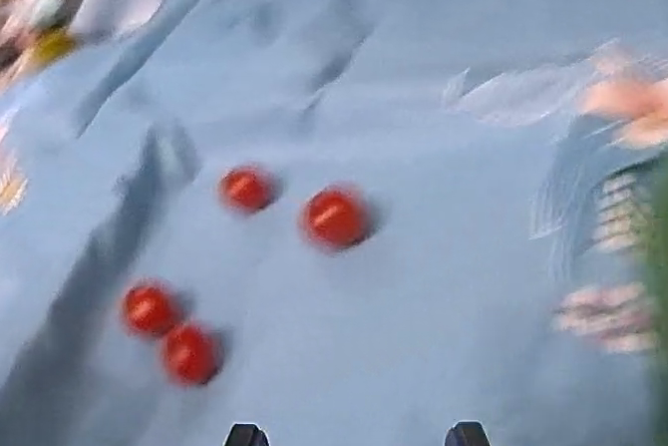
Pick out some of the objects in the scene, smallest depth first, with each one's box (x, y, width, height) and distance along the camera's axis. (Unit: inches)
- red cherry tomato: [162, 323, 56, 62]; 10.5 in
- red cherry tomato: [122, 282, 56, 55]; 11.4 in
- red cherry tomato: [301, 187, 68, 63]; 11.8 in
- red cherry tomato: [219, 166, 56, 48]; 13.3 in

